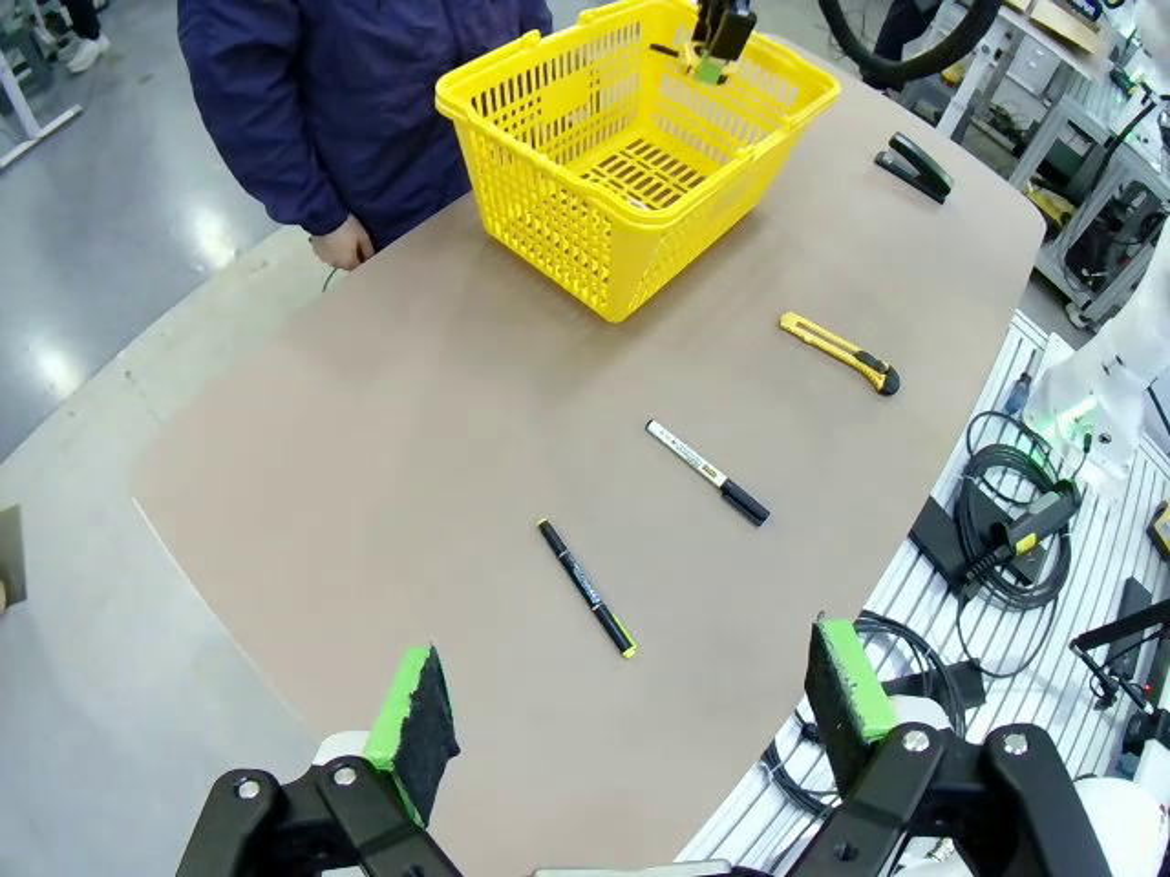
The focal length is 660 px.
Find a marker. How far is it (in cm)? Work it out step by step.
Location: (728, 488)
Opposite edges: (650, 423), (764, 519)
Size in the image = sqrt((764 - 650)^2 + (519 - 423)^2) = 149 px
True size: about 13.5 cm
Depth = focal length * true size / size in the image = 660 * 13.5 / 149 = 59.8 cm
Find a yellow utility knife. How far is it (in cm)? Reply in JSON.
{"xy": [880, 373], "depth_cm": 64.8}
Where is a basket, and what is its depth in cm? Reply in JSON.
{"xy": [611, 165], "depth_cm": 75.2}
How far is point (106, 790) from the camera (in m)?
1.069
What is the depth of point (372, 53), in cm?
65.0
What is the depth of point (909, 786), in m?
0.079
